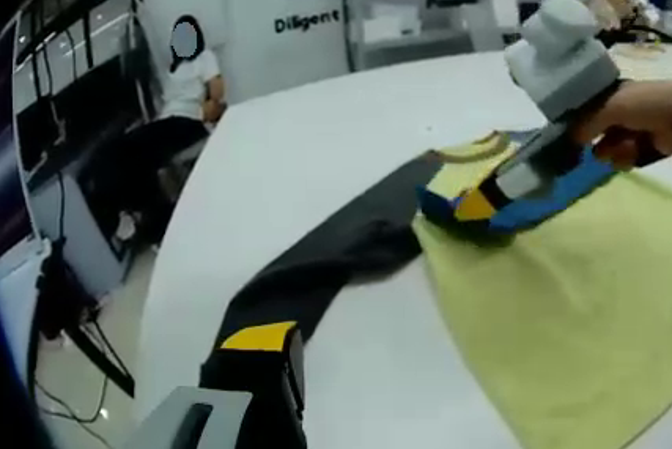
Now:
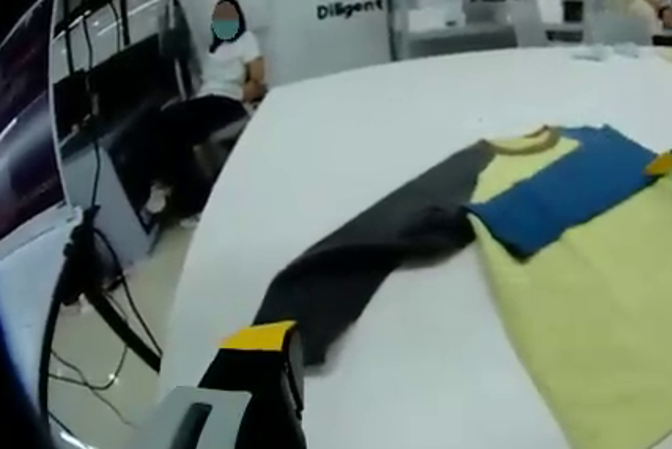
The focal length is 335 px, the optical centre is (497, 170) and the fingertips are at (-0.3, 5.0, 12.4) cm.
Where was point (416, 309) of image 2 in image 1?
[367, 325]
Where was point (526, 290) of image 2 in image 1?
[475, 300]
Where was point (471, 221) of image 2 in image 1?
[417, 233]
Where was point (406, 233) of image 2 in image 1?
[353, 250]
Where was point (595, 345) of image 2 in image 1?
[550, 353]
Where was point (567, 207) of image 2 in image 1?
[517, 212]
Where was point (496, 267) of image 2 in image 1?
[444, 278]
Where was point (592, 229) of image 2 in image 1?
[543, 233]
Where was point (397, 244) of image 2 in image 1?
[344, 261]
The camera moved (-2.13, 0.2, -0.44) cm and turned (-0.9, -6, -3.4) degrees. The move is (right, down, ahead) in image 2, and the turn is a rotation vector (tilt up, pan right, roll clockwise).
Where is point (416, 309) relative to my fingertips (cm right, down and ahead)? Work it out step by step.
Same point in image 1: (367, 325)
Lens distortion: too large to triangulate
Estimated depth ≈ 25.6 cm
Right of the camera ≈ -6.8 cm
Down from the camera ≈ 11.5 cm
From the fingertips = (right, down, depth) − fingertips = (-6.8, 11.5, 25.6) − (-0.3, 5.0, 12.4) = (-6.5, 6.5, 13.2) cm
Between the fingers? no
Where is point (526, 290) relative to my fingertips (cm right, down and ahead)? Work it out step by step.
Same point in image 1: (475, 300)
Lens distortion: too large to triangulate
Estimated depth ≈ 27.2 cm
Right of the camera ≈ 2.4 cm
Down from the camera ≈ 10.2 cm
From the fingertips = (right, down, depth) − fingertips = (2.4, 10.2, 27.2) − (-0.3, 5.0, 12.4) = (2.7, 5.2, 14.8) cm
Between the fingers? no
